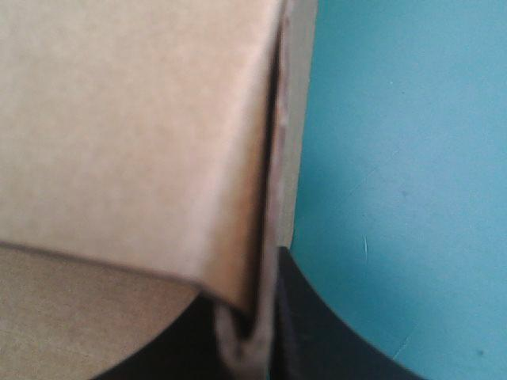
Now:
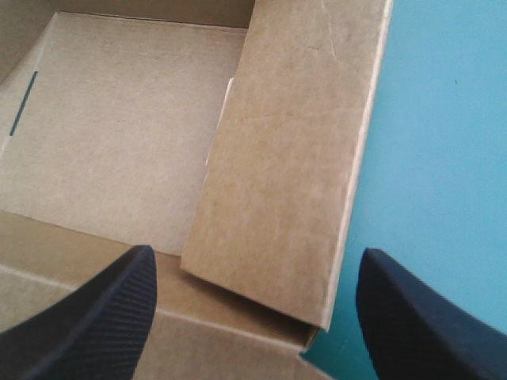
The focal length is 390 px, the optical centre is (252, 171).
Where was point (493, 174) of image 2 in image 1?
out of view
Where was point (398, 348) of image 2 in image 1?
on the gripper
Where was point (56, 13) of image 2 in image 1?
out of view
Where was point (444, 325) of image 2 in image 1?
on the gripper
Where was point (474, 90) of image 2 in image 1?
out of view
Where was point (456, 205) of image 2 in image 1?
out of view
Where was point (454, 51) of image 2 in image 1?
out of view
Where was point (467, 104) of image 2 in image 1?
out of view
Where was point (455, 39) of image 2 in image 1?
out of view
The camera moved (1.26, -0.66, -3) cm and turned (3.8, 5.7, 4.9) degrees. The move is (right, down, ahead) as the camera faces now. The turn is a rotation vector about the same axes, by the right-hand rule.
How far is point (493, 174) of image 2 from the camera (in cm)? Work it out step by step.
Match in image 1: out of view, so can't triangulate
Depth by eye ~ 24.9 cm
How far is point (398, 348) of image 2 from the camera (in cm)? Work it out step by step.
Match in image 1: it moves with the camera, so can't triangulate
Depth by eye ~ 9.2 cm
